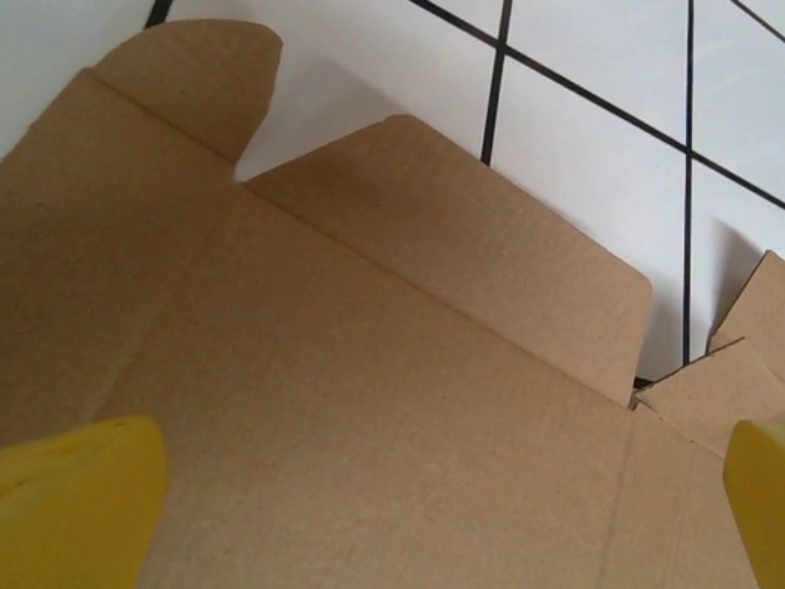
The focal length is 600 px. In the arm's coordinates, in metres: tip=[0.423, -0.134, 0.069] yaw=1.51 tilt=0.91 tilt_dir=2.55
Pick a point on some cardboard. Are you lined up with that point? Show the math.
Cardboard: at (377, 352)
Going straight down, the gripper lands at: (307, 433)
Gap right in the picture ≈ 0.018 m
Gap up in the picture ≈ 0.020 m
Picture right, in the arm's axes = (cos(yaw), sin(yaw)) = (cos(1.51), sin(1.51)) = (0.061, 0.998)
Picture up, in the arm's axes = (-sin(yaw), cos(yaw)) = (-0.998, 0.061)
Move = gap right × picture right + gap up × picture up = 0.018 × (0.061, 0.998) + 0.020 × (-0.998, 0.061) = (-0.019, 0.019) m
Goal = tip + move = (0.423, -0.134) + (-0.019, 0.019) = (0.404, -0.115) m
Distance to move = √((-0.019)² + 0.019²) = 0.027 m
Lined up (within 0.02 m)? 0.027 ≥ 0.02, so no
